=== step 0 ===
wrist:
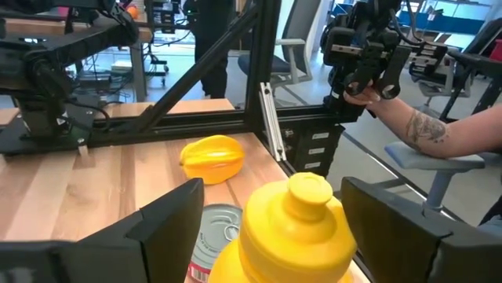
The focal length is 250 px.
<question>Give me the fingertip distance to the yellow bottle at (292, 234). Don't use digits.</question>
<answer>Two centimetres</answer>
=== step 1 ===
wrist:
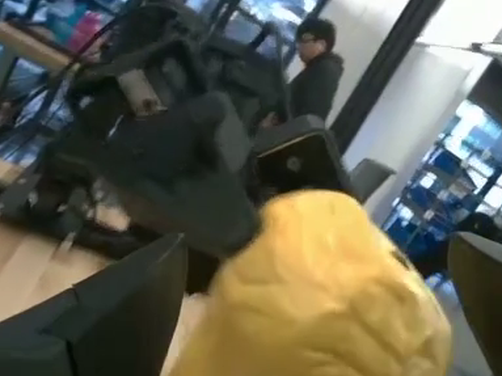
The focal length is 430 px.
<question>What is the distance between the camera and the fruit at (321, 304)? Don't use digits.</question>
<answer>Eleven centimetres</answer>
